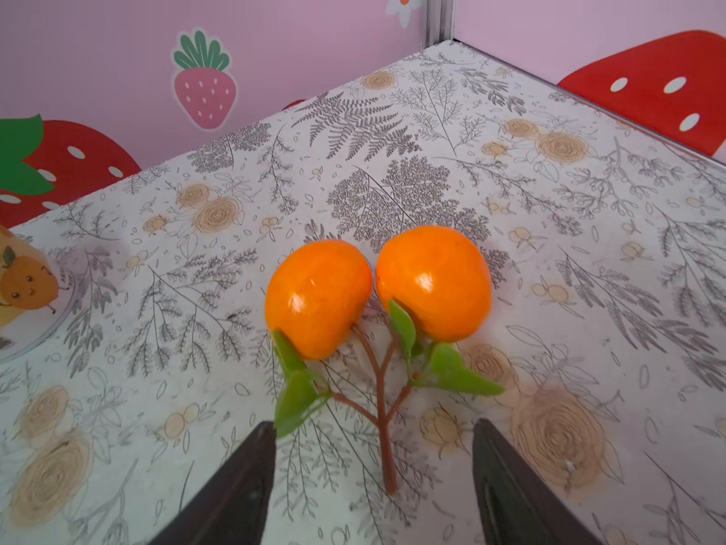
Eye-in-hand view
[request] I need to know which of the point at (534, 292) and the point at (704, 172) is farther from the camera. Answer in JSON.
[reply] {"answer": "point at (704, 172)"}
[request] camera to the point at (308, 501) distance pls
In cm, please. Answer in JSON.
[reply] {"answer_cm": 14.9}
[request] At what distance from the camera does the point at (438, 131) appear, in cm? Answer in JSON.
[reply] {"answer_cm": 29.1}
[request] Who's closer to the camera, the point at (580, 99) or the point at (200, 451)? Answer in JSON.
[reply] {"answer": "point at (200, 451)"}
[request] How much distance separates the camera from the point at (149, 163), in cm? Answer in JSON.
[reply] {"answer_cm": 37.8}
